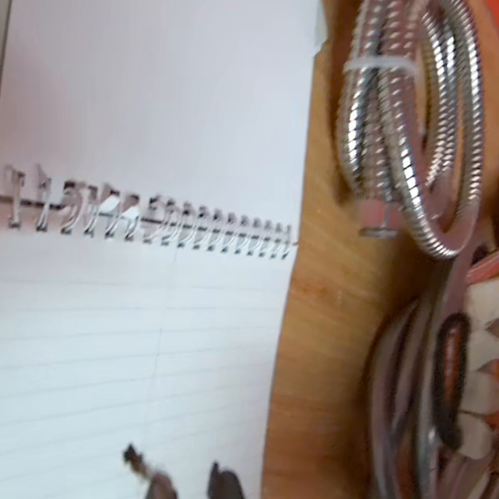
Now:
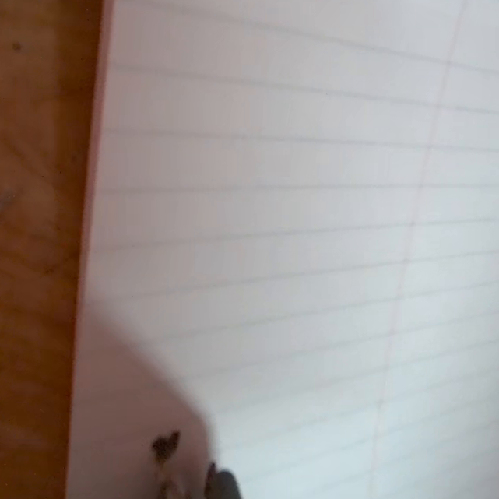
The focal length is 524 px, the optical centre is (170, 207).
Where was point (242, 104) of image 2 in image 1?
[43, 322]
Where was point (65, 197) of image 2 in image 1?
out of view
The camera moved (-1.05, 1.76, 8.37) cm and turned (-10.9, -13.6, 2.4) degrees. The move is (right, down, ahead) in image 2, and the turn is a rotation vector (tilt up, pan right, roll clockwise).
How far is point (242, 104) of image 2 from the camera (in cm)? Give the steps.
In image 1: (43, 322)
Lens distortion: small, but non-square pixels can throw off triangulation
Estimated depth ~ 8.3 cm
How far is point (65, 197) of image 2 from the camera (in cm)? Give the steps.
In image 1: out of view, so can't triangulate
Estimated depth ~ 7.7 cm
